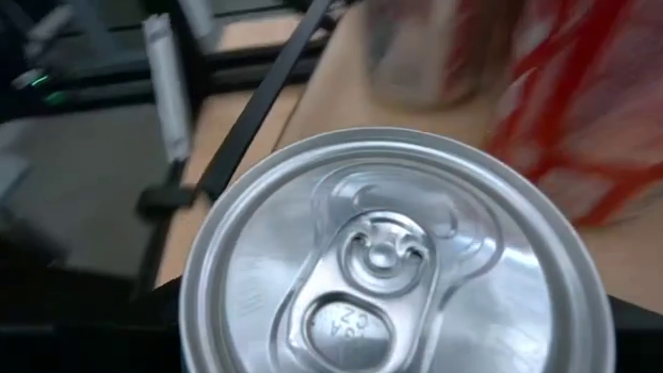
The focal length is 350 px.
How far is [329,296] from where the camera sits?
0.179 ft

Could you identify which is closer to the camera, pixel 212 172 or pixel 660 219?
pixel 212 172

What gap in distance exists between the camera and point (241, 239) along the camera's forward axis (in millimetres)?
62

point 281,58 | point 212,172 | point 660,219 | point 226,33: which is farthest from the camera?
point 226,33

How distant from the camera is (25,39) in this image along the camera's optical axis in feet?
1.442

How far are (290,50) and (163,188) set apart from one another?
0.806 ft

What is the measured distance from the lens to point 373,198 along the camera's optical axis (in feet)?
0.210

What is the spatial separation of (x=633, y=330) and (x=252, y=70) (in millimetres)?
458

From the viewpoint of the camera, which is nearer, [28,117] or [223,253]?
[223,253]

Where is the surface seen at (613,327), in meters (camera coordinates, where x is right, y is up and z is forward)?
(0.046, -0.023, 0.055)

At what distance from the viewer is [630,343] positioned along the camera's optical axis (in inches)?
2.06

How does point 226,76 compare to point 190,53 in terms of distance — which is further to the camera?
point 226,76

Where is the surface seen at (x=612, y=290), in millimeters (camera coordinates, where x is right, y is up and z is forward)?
(208, -77, 251)

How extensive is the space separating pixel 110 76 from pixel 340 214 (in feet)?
1.752

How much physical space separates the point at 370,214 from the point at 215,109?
0.413 m

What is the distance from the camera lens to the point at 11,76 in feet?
1.387

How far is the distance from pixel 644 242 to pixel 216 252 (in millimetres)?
343

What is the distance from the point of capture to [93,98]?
44.9 centimetres

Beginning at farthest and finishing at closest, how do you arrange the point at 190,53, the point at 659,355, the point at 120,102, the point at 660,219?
the point at 120,102 > the point at 190,53 > the point at 660,219 > the point at 659,355

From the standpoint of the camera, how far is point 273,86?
0.151m

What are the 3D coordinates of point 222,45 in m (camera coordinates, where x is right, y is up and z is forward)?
(-0.163, 0.210, 0.513)

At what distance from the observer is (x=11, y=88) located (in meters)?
0.428
